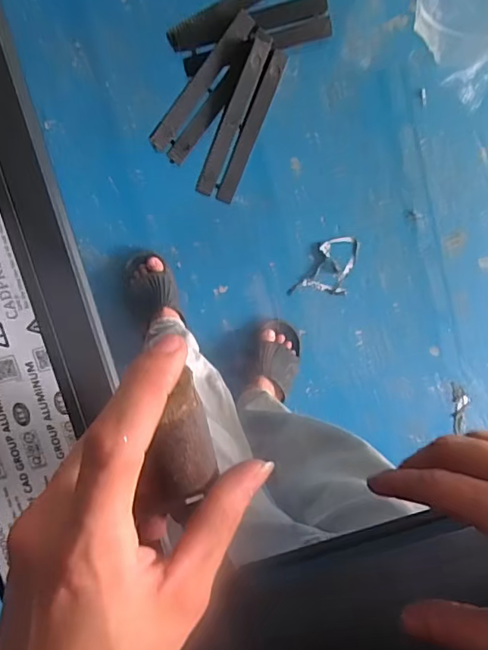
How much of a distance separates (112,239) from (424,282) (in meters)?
0.714

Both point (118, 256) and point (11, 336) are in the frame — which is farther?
point (118, 256)

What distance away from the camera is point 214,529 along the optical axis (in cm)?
21.5

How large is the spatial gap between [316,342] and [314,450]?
45.6 centimetres

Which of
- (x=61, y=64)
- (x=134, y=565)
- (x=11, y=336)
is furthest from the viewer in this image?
(x=61, y=64)

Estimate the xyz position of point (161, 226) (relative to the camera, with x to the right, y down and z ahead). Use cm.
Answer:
(-18.1, -21.5, 113.8)

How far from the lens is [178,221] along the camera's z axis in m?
1.140

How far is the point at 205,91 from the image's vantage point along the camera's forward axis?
0.861 feet

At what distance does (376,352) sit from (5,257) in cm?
105.0

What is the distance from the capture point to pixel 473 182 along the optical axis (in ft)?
3.797

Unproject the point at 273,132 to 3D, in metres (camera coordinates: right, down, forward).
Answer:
(0.064, -0.411, 1.113)

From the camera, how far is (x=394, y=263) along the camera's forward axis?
1.198 metres

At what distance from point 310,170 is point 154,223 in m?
0.361

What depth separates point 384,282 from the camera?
1199 millimetres

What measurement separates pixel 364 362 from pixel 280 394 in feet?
0.727

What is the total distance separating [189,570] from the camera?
0.207 metres

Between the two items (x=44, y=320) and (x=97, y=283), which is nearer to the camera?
(x=44, y=320)

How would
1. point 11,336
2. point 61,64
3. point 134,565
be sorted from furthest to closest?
point 61,64
point 11,336
point 134,565

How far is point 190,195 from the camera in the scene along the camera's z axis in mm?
1121

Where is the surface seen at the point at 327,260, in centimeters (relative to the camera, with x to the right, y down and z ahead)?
(19.0, -14.7, 117.8)

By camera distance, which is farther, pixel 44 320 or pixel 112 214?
pixel 112 214

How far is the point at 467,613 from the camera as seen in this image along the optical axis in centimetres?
23.6

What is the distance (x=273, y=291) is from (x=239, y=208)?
198mm
